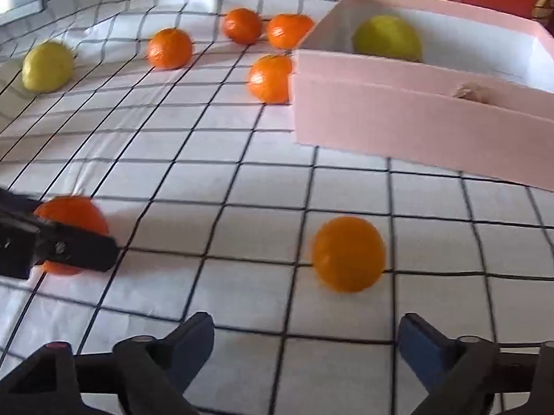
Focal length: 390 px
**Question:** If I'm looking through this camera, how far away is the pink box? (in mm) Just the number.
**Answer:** 202

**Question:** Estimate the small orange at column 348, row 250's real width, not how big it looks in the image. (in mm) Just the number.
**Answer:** 33

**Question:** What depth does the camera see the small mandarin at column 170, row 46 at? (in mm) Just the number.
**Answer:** 347

